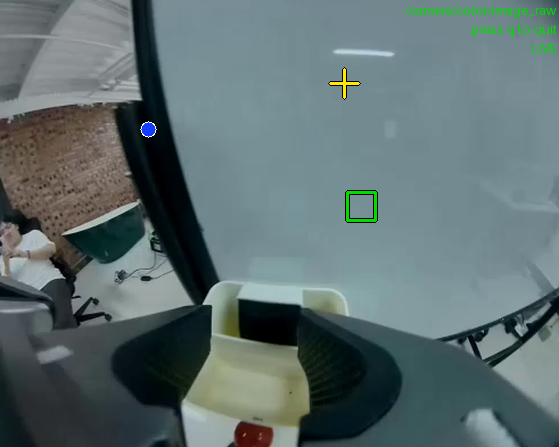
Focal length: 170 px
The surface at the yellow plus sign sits 3.2 inches from the camera.
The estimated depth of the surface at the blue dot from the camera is 3.7 inches.
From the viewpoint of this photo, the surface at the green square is 4.7 inches away.
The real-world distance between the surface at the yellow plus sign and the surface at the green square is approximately 3.1 inches.
